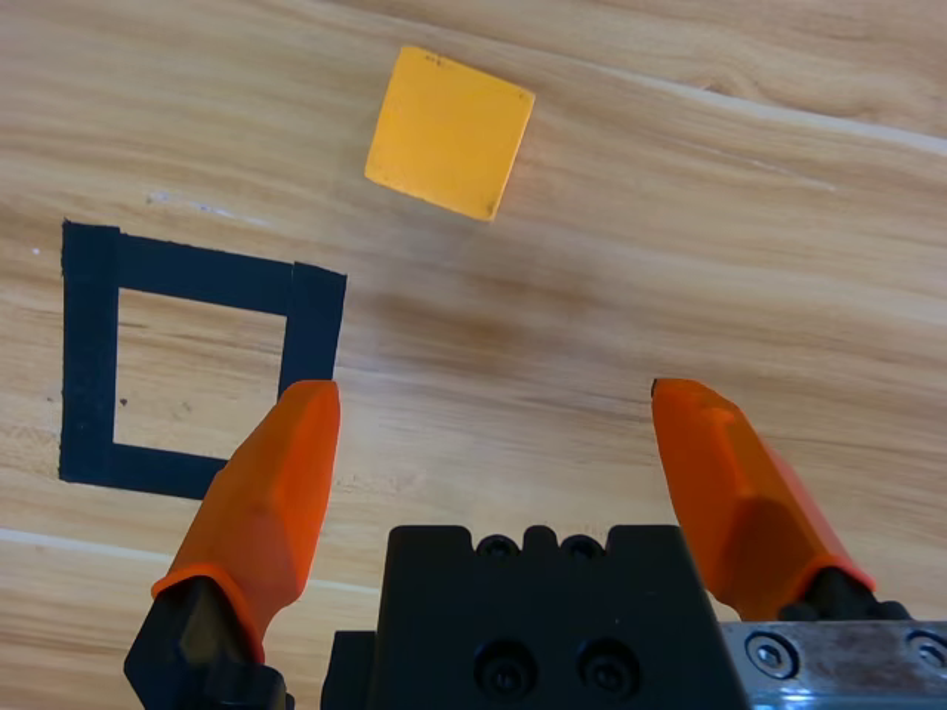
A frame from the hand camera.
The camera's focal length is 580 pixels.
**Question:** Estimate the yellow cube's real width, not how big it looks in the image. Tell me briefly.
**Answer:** About 4 centimetres, judging by the image.

